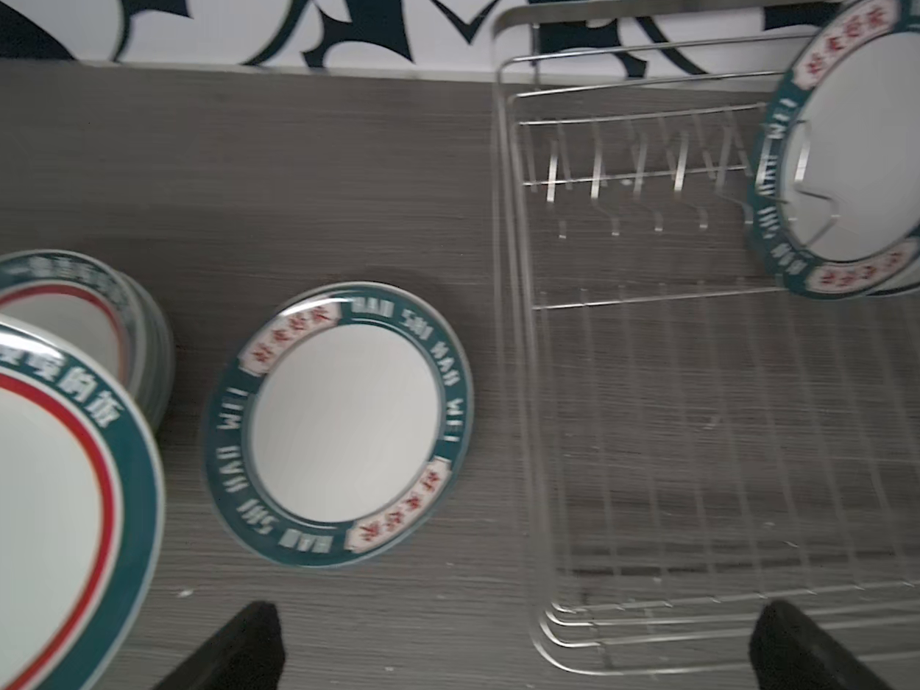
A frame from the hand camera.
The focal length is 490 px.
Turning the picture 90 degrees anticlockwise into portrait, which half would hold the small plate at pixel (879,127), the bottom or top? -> top
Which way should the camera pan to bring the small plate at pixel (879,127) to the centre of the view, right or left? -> right
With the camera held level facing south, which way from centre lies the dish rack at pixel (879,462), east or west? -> west
